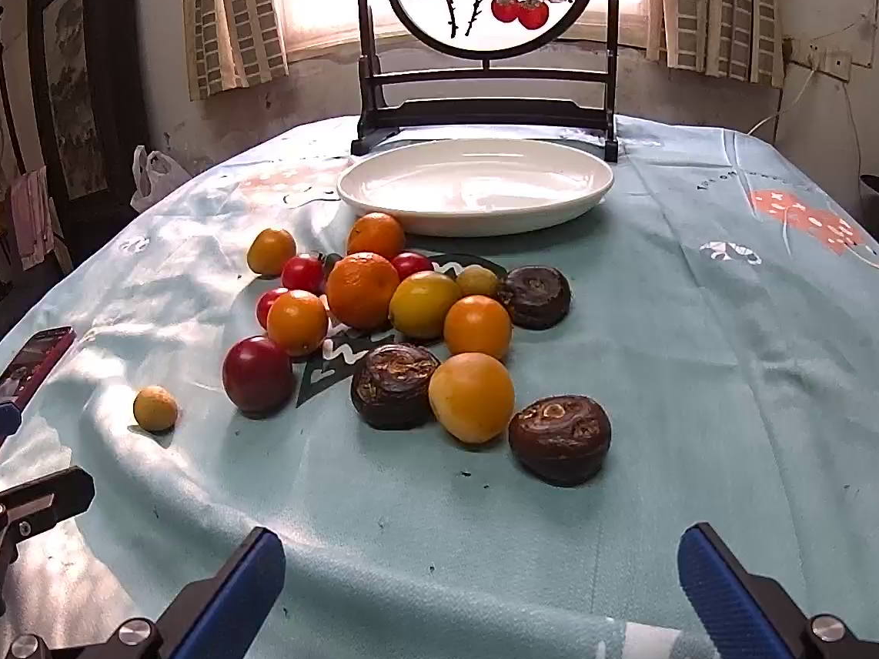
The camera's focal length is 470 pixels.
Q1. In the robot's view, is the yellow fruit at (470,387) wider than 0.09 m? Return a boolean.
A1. False

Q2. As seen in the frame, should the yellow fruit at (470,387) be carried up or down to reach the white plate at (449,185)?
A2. up

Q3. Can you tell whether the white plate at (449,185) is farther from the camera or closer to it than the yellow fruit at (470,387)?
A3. farther

